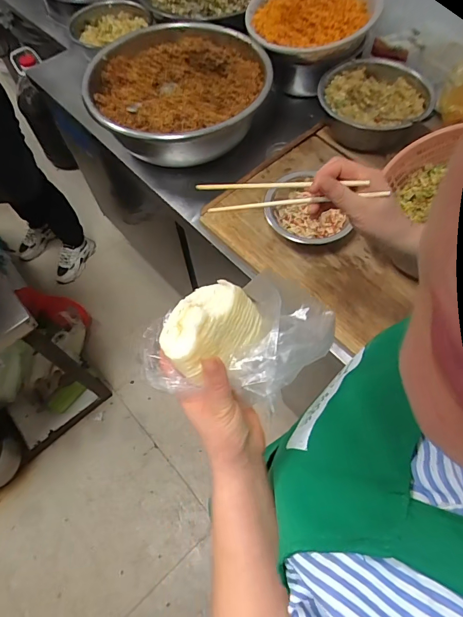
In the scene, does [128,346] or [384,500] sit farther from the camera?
[128,346]

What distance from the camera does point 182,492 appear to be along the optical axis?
4.333 feet

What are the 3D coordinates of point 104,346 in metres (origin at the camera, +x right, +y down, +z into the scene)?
(-0.524, 0.159, 1.593)

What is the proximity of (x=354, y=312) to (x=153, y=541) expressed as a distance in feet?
3.418

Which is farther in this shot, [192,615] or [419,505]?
[192,615]

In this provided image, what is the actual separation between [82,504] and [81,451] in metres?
0.173

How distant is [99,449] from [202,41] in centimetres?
132.6

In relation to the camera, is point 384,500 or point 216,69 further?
point 216,69

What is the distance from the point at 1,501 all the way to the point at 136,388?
1.870 feet

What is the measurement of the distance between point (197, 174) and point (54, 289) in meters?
1.002

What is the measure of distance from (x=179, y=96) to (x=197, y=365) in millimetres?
890

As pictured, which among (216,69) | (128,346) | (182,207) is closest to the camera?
(182,207)

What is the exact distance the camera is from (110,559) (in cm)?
123.3

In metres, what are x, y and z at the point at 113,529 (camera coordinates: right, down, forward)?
(-0.387, 0.729, 1.268)

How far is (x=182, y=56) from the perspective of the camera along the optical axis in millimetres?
1004

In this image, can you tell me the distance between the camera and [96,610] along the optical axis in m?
1.170

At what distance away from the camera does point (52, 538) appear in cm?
124.5

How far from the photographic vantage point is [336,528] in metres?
0.216

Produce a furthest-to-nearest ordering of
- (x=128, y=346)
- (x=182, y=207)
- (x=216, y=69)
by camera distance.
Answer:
(x=128, y=346) → (x=216, y=69) → (x=182, y=207)

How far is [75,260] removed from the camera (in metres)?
1.739

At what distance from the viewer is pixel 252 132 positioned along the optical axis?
0.956 meters

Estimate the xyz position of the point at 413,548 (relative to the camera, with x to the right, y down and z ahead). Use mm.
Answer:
(83, 110, 176)

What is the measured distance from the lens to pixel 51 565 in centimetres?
121.8
